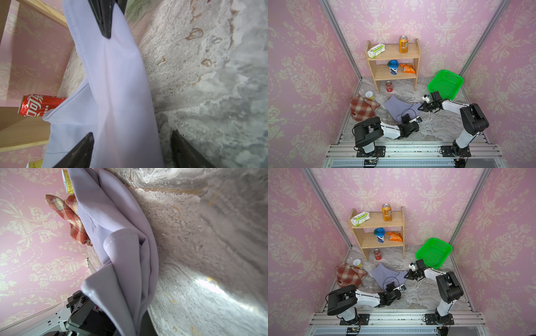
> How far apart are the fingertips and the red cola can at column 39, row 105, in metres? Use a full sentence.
Right now, the red cola can at column 39, row 105 is 0.343m from the gripper tips.
